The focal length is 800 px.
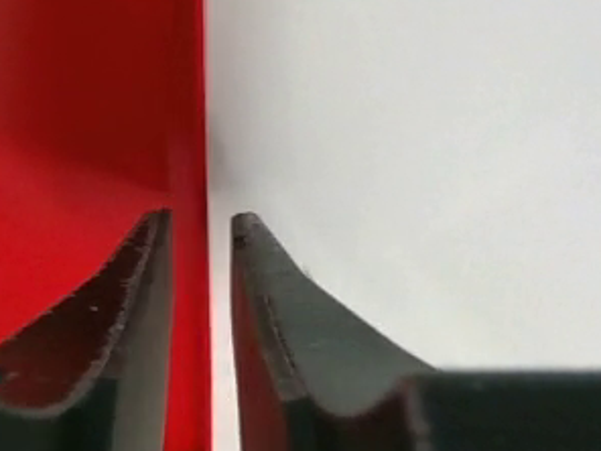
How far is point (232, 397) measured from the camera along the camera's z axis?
19.9 centimetres

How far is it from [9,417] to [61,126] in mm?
113

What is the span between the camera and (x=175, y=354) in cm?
18.4

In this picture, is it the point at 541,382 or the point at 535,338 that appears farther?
the point at 535,338

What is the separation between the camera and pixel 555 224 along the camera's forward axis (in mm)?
177

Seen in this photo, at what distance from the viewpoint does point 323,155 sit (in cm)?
15.9

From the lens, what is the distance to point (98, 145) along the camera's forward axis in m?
0.150

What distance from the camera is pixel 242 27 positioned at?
13.9cm

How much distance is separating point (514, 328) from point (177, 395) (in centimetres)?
8.1

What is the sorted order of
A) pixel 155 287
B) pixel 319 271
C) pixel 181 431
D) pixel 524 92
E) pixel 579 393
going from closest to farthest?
pixel 579 393 → pixel 155 287 → pixel 524 92 → pixel 319 271 → pixel 181 431

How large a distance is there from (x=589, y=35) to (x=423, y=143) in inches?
1.41

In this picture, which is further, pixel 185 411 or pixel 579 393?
pixel 185 411

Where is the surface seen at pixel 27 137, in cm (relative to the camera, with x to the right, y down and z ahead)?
(-5.2, -1.7, 14.7)

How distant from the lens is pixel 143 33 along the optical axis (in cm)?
13.7

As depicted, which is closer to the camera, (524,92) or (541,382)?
(541,382)

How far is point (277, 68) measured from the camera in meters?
0.145

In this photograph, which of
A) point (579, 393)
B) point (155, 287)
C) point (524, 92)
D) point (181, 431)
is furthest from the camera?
point (181, 431)

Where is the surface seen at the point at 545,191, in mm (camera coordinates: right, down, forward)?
(50, -7, 171)

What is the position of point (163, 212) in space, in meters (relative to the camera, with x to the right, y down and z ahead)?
(-0.026, -0.003, 0.148)

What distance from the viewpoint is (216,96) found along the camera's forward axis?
0.148 m

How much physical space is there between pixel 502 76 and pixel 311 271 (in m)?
0.058

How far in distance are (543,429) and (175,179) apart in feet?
0.420
